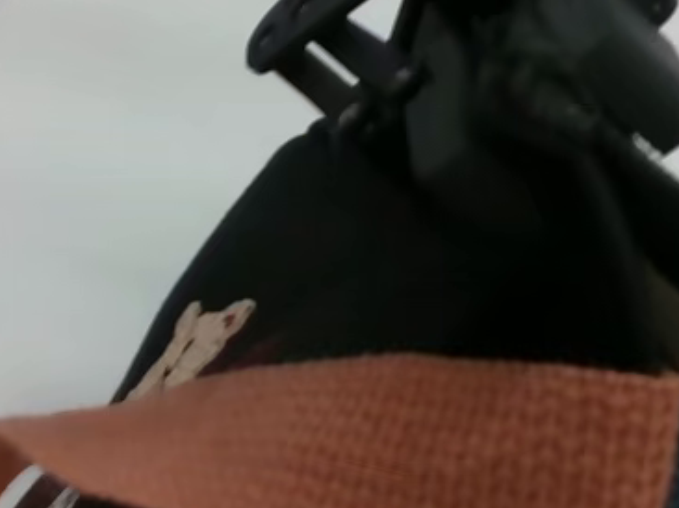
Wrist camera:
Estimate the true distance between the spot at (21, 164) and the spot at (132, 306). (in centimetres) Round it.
About 9 cm
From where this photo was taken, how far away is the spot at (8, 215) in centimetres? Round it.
About 46 cm
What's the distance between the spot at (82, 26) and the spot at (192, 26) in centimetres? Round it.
About 6 cm
